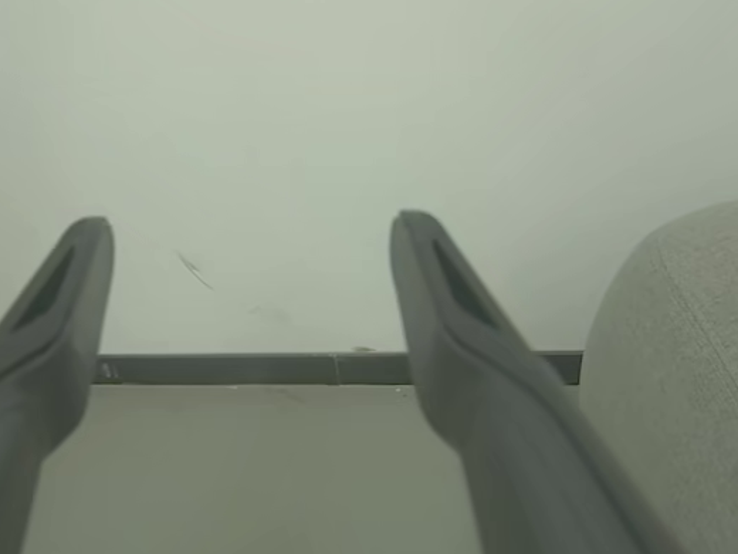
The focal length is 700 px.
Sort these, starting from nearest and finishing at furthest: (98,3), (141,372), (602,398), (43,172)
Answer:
(602,398) < (98,3) < (43,172) < (141,372)

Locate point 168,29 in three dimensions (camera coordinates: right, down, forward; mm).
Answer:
(-221, -276, 748)

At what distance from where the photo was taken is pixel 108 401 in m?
0.976

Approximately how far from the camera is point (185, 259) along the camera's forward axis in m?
0.902

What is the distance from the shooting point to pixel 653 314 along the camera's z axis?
498 millimetres

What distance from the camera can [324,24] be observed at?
739mm

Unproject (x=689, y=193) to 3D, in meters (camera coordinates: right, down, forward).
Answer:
(0.325, -0.087, 0.817)

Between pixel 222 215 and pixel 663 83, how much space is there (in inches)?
19.25

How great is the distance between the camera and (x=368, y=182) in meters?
0.830

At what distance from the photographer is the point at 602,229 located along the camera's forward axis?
844 mm

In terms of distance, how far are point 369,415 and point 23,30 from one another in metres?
0.638

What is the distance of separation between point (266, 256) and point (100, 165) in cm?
24.1

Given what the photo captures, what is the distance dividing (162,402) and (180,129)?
15.65 inches

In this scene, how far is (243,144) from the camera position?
81.4 centimetres

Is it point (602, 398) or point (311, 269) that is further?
point (311, 269)

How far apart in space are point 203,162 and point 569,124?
1.324 ft

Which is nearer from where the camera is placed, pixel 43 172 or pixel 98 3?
pixel 98 3

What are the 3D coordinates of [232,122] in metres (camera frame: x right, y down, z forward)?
(-0.159, -0.180, 0.801)

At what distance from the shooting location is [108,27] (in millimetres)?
749

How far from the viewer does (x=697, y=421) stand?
416 mm

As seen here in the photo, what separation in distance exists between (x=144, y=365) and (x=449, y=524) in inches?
18.94

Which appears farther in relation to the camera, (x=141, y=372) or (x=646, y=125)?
(x=141, y=372)

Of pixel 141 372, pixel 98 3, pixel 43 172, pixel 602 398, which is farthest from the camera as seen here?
pixel 141 372
